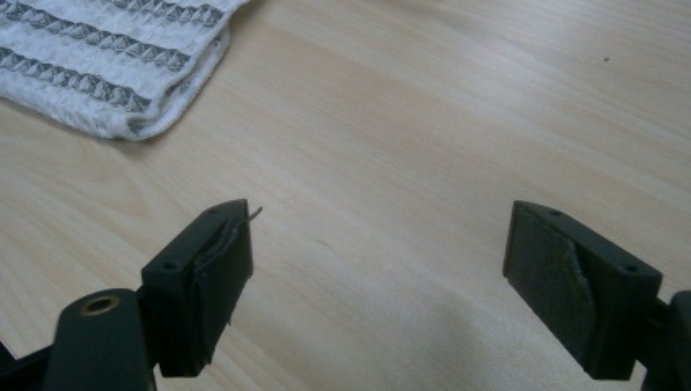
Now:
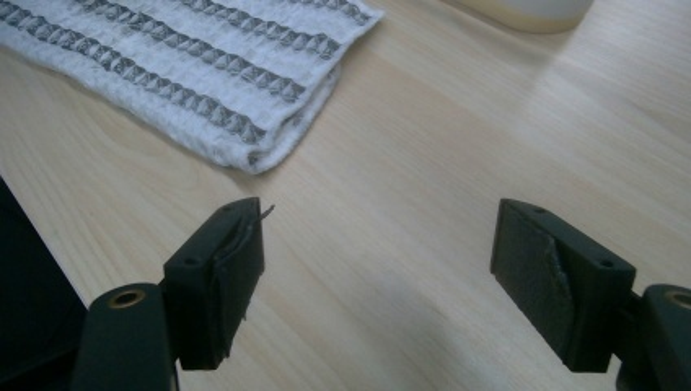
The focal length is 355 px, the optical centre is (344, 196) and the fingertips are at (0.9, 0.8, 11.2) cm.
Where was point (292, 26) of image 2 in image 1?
[178, 2]
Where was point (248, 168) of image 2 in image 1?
[130, 134]
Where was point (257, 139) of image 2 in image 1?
[143, 109]
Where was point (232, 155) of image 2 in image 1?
[112, 124]
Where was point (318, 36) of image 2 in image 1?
[202, 7]
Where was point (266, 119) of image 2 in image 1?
[150, 89]
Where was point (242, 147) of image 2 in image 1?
[121, 114]
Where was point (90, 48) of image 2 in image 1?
out of view
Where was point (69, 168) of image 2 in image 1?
out of view
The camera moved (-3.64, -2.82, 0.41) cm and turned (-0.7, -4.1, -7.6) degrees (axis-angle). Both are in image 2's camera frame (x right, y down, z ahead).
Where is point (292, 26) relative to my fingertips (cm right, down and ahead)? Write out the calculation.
Same point in image 1: (178, 2)
Lens distortion: small
Corrected for the turn = (178, 2) rotated by (0.7, 4.1, 7.6) degrees = (233, -16)
Disparity in x = 233 - 292 = -59 px
Pixels from centre = 233 - 344 = -111 px
Depth = (focal length · move right - pixels from centre · move ahead) / disparity = (355 · (-3.64) - (-111) · 0.41) / (-59) = (-1292.2 - (-45.51)) / (-59) = -1246.69 / (-59) = 21.1 cm
Right of the camera = (x - centre x) · depth / focal length = (292 - 344) · 21.1 / 355 = -3.1 cm
Down from the camera = (y - centre y) · depth / focal length = (26 - 196) · 21.1 / 355 = -10.1 cm
From the fingertips = (right, down, depth) - fingertips = (-3.1, -10.1, 21.1) - (0.9, 0.8, 11.2) = (-4.0, -10.9, 9.9) cm
Between the fingers? no
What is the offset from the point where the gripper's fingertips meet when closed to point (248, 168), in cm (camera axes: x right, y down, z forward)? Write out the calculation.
Same point in image 1: (130, 134)
Lens distortion: small
Corrected for the turn = (130, 134) rotated by (0.7, 4.1, 7.6) degrees = (173, 107)
Disparity in x = 173 - 248 = -75 px
Pixels from centre = 173 - 344 = -171 px
Depth = (focal length · move right - pixels from centre · move ahead) / disparity = (355 · (-3.64) - (-171) · 0.41) / (-75) = (-1292.2 - (-70.11)) / (-75) = -1222.09 / (-75) = 16.3 cm
Right of the camera = (x - centre x) · depth / focal length = (248 - 344) · 16.3 / 355 = -4.4 cm
Down from the camera = (y - centre y) · depth / focal length = (168 - 196) · 16.3 / 355 = -1.3 cm
From the fingertips = (right, down, depth) - fingertips = (-4.4, -1.3, 16.3) - (0.9, 0.8, 11.2) = (-5.3, -2.1, 5.1) cm
Between the fingers? no
